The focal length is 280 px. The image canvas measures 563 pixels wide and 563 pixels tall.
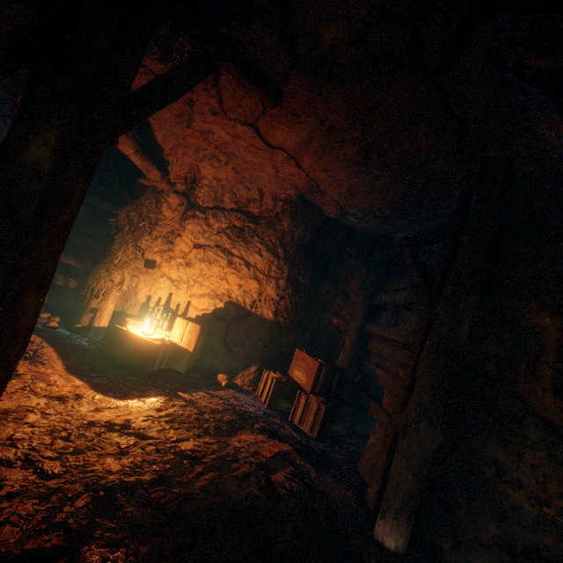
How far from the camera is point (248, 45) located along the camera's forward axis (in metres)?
3.02

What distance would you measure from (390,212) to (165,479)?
541 centimetres

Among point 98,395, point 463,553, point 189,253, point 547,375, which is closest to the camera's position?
point 547,375

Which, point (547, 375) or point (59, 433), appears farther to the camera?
point (59, 433)

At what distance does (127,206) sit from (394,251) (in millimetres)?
5890

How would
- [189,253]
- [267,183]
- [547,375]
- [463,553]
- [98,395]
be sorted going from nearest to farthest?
1. [547,375]
2. [463,553]
3. [98,395]
4. [267,183]
5. [189,253]

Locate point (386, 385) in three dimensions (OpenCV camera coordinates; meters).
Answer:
(1.74, 1.72, 4.65)

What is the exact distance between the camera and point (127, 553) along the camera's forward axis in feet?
6.86

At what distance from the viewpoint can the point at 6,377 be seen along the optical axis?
78.1 inches

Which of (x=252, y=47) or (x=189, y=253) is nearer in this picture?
(x=252, y=47)

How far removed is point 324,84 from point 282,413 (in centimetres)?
549

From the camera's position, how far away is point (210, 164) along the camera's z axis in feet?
19.2

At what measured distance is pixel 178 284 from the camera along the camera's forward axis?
23.1ft

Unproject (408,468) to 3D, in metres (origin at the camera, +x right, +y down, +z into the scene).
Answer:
(1.40, 2.06, 3.10)

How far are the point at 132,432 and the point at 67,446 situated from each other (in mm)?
647

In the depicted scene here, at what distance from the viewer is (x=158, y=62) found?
3.74m

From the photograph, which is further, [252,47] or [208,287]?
[208,287]

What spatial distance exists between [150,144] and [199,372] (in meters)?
4.96

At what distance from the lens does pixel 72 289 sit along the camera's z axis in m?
6.58

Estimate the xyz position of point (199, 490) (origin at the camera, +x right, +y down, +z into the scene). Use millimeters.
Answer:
(-810, 2058, 2773)

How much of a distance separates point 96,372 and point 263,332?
3.35 meters

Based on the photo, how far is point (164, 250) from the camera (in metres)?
6.92

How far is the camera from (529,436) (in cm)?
284
